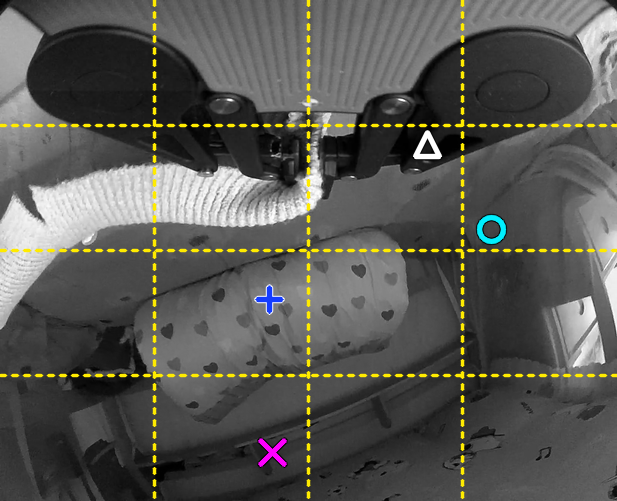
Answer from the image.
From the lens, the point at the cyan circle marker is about 1061 mm away.
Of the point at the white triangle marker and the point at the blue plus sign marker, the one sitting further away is the point at the blue plus sign marker.
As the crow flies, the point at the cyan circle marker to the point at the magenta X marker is 1399 mm.
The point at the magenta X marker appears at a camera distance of 1100 mm.
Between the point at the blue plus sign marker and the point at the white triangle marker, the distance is 713 mm.
